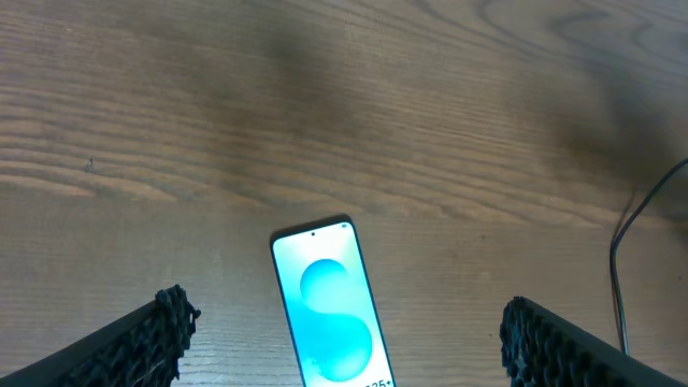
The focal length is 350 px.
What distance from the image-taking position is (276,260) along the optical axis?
29.0 cm

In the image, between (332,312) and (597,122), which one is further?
(597,122)

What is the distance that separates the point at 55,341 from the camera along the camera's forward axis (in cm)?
24.8

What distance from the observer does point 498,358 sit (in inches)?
13.27

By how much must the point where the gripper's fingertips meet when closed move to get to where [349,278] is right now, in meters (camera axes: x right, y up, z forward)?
(0.004, -0.040, 0.207)

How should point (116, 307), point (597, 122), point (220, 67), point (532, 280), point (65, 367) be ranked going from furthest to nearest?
point (597, 122), point (532, 280), point (220, 67), point (116, 307), point (65, 367)

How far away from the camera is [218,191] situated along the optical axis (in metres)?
0.29

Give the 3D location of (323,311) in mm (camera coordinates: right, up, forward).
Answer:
(-20, -98, 293)

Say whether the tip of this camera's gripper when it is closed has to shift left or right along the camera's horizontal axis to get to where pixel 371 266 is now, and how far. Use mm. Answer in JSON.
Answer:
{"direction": "right", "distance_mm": 23}

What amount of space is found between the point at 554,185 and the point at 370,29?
0.26 m

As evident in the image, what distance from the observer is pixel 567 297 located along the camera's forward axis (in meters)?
0.37

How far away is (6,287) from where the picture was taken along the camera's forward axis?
24.5 centimetres

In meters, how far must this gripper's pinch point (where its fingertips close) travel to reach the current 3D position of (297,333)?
0.21

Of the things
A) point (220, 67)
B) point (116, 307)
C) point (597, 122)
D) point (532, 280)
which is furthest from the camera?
point (597, 122)

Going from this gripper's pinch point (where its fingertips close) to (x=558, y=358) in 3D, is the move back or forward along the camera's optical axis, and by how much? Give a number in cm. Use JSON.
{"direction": "back", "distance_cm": 2.0}

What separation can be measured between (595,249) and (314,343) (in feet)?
1.08

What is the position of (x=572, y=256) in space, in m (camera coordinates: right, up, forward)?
(0.248, -0.069, 0.380)

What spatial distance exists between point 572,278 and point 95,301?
0.45 metres

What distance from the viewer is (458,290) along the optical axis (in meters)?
0.34

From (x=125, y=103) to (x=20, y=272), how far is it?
14.5 centimetres

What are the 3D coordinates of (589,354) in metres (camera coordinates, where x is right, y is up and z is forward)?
(0.047, -0.031, 0.067)

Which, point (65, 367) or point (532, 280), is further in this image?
point (532, 280)

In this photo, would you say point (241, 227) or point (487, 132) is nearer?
point (241, 227)

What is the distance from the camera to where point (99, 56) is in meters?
0.29

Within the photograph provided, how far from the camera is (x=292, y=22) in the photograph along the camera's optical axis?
337 mm

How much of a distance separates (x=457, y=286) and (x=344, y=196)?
0.14 meters

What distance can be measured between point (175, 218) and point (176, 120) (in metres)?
0.08
